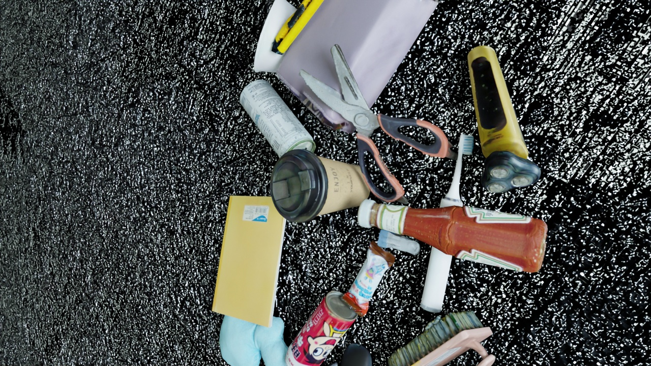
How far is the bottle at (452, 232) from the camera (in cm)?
53.1
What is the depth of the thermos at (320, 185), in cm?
61.9
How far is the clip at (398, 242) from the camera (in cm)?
61.7
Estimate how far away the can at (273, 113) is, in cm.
73.3
